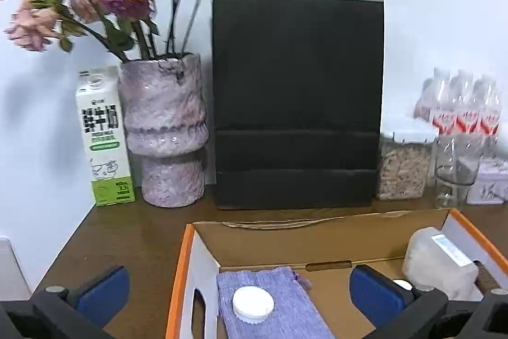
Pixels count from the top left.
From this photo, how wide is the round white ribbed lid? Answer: 0.043 m
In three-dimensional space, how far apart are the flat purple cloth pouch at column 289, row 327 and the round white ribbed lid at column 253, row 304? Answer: 0.044 m
